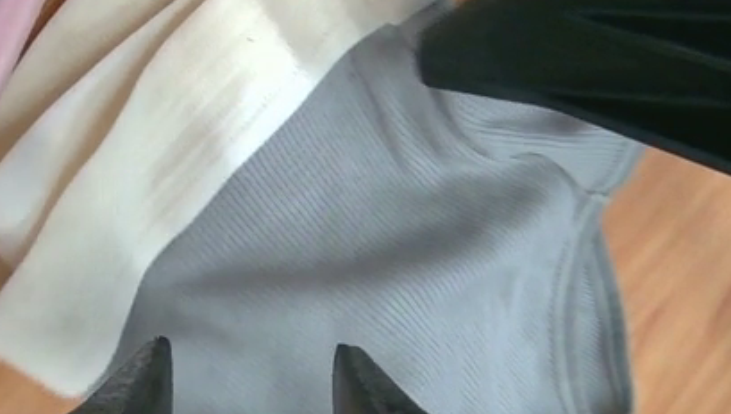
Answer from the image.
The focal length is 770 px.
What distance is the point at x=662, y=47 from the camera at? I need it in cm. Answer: 15
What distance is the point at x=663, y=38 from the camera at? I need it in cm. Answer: 14
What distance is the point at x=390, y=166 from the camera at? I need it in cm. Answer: 21
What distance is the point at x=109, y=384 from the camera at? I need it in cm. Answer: 11
